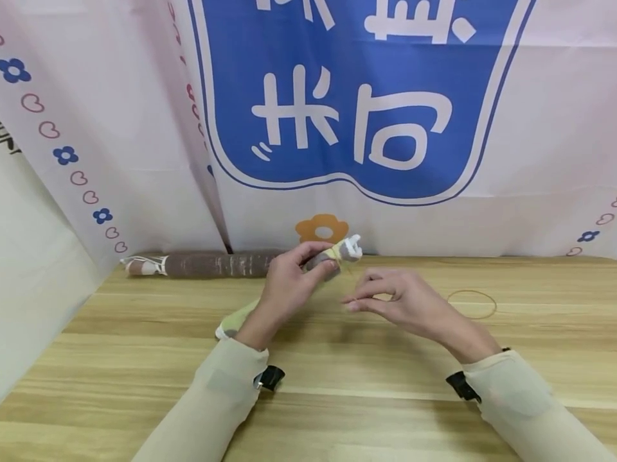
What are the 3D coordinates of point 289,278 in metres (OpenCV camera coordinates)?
(-0.024, 0.067, 0.389)

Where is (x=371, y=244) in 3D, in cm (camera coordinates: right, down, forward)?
(12.6, 3.1, 61.7)

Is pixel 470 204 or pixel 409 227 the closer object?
pixel 470 204

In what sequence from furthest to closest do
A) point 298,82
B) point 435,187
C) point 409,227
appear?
point 409,227
point 435,187
point 298,82

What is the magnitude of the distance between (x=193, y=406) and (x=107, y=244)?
44.8 centimetres

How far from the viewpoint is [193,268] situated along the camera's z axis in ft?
1.938

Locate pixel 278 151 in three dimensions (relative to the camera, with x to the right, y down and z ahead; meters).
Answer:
(-0.046, -0.134, 0.466)

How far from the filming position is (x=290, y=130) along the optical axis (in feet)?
1.467

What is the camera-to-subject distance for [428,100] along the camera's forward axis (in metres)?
0.386

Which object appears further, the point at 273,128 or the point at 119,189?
the point at 119,189

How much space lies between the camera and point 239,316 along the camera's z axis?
0.475 meters

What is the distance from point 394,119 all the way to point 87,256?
57.5cm

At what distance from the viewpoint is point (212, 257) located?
1.935ft

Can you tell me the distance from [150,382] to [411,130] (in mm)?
531

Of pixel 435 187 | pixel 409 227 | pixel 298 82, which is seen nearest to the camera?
pixel 298 82

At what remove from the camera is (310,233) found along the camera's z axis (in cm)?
60.1

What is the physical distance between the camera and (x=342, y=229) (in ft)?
1.959

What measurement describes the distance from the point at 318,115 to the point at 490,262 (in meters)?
0.453

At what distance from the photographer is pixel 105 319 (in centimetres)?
54.1

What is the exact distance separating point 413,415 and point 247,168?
44.6 centimetres

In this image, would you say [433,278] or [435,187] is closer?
[435,187]

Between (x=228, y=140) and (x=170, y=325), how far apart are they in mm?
351

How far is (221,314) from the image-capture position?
53.7 centimetres
